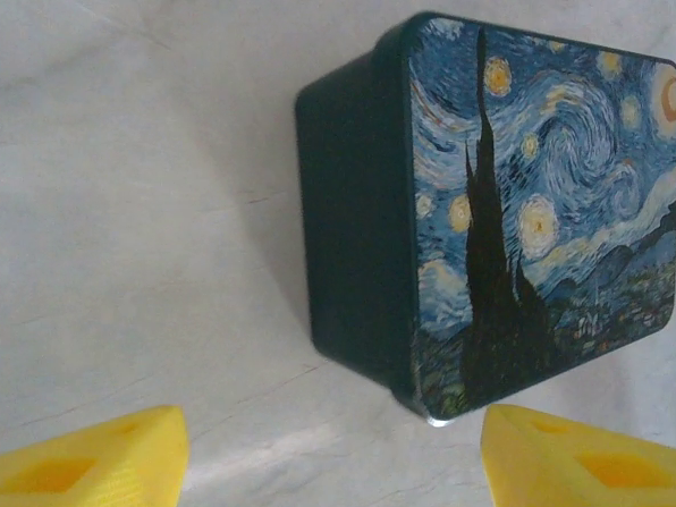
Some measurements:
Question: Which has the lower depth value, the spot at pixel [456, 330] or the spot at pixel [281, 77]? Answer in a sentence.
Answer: The spot at pixel [456, 330] is closer to the camera.

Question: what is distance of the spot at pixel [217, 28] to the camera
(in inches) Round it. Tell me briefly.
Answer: Roughly 7 inches.

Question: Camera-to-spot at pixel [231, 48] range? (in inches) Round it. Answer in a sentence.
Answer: It's 7 inches away.

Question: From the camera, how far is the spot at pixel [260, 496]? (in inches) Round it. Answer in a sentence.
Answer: The camera is 8 inches from the spot at pixel [260, 496].

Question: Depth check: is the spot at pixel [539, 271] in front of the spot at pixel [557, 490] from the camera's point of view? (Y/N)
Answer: N

